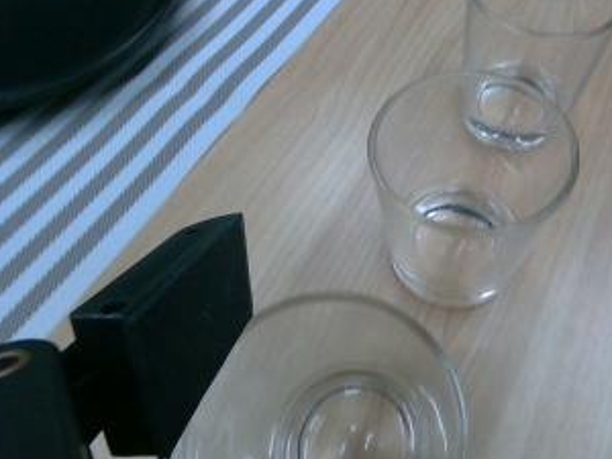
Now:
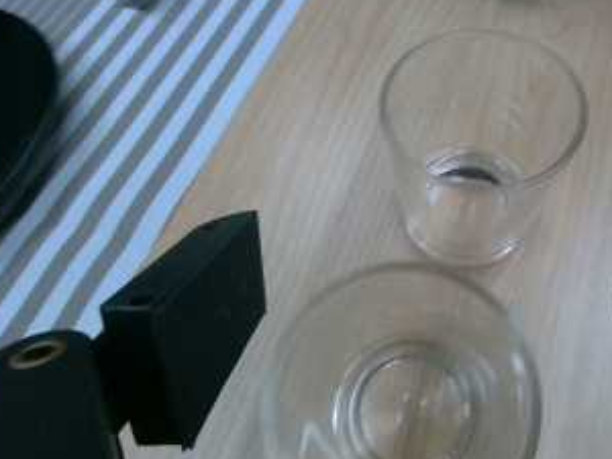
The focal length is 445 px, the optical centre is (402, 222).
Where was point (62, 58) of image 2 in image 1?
out of view
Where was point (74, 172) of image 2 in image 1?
[179, 51]
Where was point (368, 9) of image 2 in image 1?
out of view
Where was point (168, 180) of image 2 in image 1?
[259, 65]
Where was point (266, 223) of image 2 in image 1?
[339, 106]
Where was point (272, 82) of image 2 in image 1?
[353, 5]
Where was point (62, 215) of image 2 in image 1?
[167, 80]
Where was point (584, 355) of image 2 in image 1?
[600, 231]
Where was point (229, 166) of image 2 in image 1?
[311, 61]
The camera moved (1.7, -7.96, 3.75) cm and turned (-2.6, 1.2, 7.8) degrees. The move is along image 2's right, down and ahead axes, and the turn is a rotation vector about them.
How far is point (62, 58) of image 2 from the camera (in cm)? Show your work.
Same point in image 1: out of view, so can't triangulate
Estimated depth ≈ 30.1 cm
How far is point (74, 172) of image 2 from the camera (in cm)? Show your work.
Same point in image 1: (179, 51)
Lens distortion: small
With the camera's turn undone = (179, 51) rotated by (2.6, -1.2, -7.8) degrees = (140, 59)
Shift in y = 59 - 172 = -113 px
Pixels from centre = 59 - 222 = -163 px
Depth = (focal length × move down - pixels from centre × move ahead) / shift = (445 × (-7.96) - (-163) × 3.75) / (-113) = (-3542.2 - (-611.25)) / (-113) = -2930.95 / (-113) = 25.9 cm
